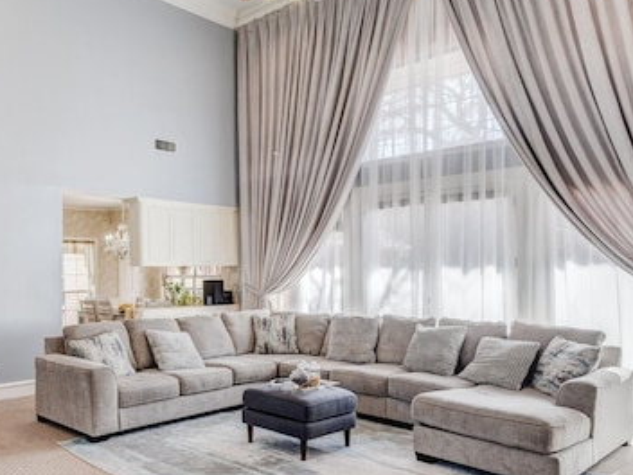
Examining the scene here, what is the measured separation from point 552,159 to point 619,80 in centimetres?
77

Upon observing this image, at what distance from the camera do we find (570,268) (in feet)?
18.6

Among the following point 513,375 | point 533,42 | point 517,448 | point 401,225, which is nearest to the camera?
point 517,448

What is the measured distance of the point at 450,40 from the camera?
21.4 feet

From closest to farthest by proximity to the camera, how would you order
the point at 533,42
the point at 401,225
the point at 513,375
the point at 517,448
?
the point at 517,448, the point at 513,375, the point at 533,42, the point at 401,225

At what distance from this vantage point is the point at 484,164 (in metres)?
6.17

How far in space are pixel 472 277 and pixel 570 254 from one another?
3.04 feet

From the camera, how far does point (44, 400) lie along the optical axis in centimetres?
472

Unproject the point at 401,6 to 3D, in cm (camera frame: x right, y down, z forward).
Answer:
(91, -256, 685)

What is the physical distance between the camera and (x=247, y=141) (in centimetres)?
855

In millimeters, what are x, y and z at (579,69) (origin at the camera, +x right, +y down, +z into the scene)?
(2233, -1439, 5506)

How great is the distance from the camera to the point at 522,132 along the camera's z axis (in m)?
5.78

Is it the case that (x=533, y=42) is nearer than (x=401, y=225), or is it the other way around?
(x=533, y=42)

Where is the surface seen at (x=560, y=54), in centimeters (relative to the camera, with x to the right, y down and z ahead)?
(211, -160, 562)

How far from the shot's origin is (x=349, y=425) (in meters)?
4.43

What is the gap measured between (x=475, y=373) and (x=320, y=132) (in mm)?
3678

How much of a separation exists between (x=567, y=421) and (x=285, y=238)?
15.1 feet

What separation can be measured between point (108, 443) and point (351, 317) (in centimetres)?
295

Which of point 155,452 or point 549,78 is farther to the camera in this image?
point 549,78

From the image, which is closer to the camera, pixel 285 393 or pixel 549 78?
pixel 285 393

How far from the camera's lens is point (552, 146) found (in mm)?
5582

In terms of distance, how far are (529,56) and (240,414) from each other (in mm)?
4276

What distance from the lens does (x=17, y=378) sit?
5.93 meters
